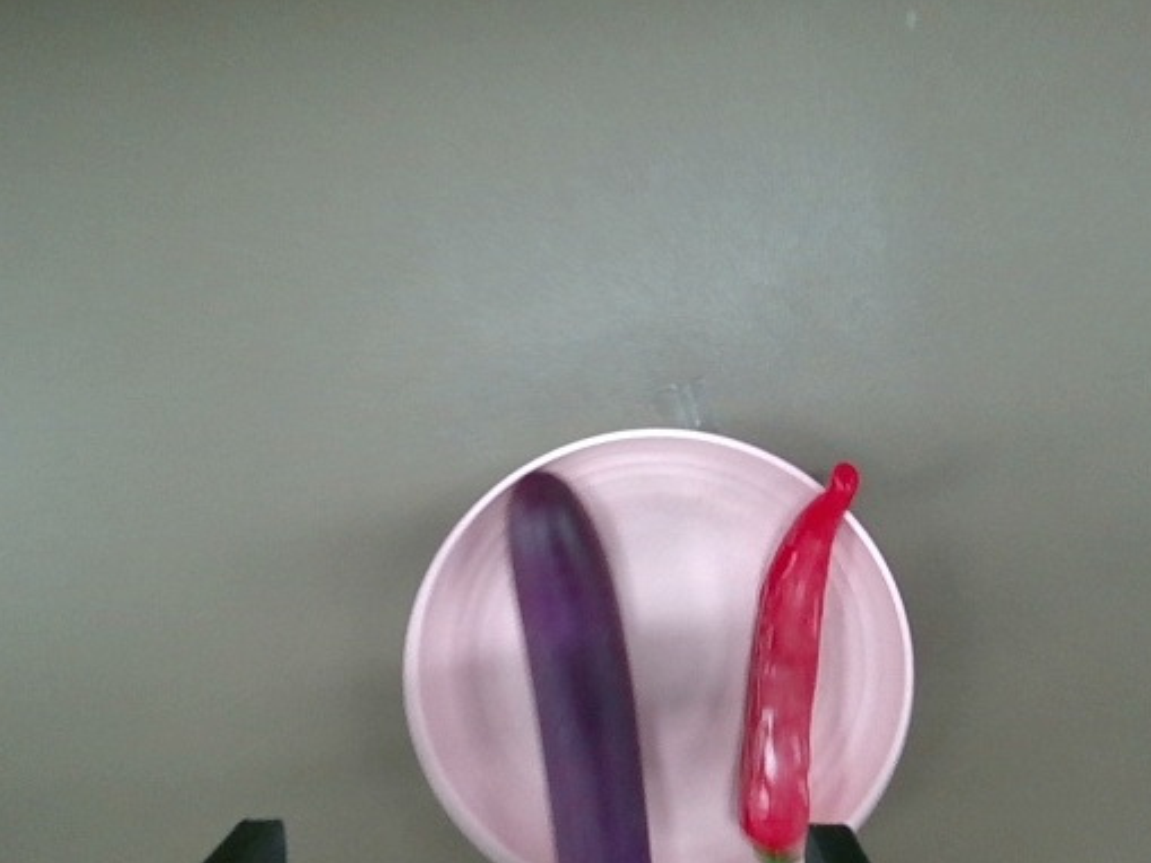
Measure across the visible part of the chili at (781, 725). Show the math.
Physical size ~ 14.4 cm
Opposite edges: (763, 853), (814, 500)
Size in the image = sqrt((814 - 763)**2 + (853 - 500)**2) = 357 px
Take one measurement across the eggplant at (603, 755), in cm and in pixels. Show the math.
Physical size ~ 3.7 cm
Opposite edges: (543, 764), (639, 750)
Size in the image = sqrt((639 - 543)**2 + (764 - 750)**2) = 97 px
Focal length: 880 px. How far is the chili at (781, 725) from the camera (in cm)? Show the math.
Depth = focal length * physical size / size in the image = 880 * 14.4 / 357 = 35.5 cm
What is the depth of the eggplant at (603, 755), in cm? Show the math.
Depth = focal length * physical size / size in the image = 880 * 3.7 / 97 = 33.6 cm
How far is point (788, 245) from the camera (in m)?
0.340
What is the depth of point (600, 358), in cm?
34.8
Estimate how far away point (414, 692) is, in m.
0.341
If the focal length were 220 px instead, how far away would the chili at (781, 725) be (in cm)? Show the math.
Depth = focal length * physical size / size in the image = 220 * 14.4 / 357 = 8.9 cm
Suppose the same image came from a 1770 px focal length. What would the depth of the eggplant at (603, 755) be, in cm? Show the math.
Depth = focal length * physical size / size in the image = 1770 * 3.7 / 97 = 67.5 cm
